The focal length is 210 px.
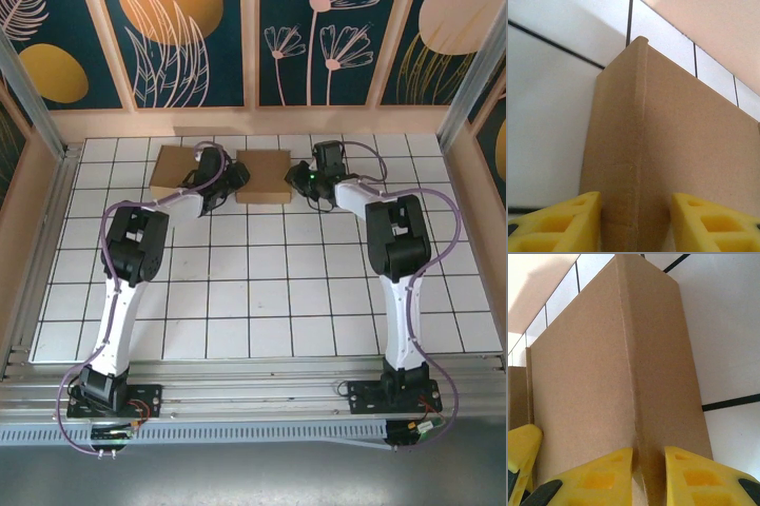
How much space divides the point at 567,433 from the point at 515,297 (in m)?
0.253

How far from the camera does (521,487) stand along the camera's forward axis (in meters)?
0.161

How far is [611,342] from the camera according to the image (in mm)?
108

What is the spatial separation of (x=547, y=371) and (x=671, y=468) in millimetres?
138

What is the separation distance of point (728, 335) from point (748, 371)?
2.3cm

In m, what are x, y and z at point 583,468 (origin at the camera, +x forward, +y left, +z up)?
(0.072, 0.018, -0.031)

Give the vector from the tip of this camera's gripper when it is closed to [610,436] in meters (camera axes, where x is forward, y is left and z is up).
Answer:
(0.013, 0.018, 0.007)

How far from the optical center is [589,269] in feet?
0.746

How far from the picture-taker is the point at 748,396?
10.4 cm

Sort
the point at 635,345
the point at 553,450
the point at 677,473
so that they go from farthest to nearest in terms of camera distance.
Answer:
the point at 553,450 > the point at 635,345 > the point at 677,473

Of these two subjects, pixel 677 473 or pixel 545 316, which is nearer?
pixel 677 473

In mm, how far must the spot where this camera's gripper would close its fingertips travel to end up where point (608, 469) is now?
27

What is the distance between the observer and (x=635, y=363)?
0.093 m

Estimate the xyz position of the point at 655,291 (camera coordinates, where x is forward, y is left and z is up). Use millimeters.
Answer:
(115, -12, 49)

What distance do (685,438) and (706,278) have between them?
0.312ft

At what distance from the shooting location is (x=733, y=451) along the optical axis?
10.9 cm

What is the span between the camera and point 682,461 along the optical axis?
0.074m

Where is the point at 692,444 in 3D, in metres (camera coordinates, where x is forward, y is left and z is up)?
(0.107, -0.031, -0.034)

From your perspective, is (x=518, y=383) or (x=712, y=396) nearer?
(x=712, y=396)

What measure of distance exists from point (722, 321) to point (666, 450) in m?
0.078

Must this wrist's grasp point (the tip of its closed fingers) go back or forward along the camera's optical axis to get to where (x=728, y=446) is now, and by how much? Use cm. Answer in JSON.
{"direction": "forward", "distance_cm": 1.8}

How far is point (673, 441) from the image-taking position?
97 millimetres

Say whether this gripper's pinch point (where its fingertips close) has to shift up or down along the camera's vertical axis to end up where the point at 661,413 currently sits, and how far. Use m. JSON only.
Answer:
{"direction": "up", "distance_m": 0.020}

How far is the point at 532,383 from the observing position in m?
0.201

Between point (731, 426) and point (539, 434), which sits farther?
point (539, 434)

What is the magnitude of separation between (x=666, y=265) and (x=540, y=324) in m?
0.252

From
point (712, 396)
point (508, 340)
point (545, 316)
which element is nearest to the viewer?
point (712, 396)
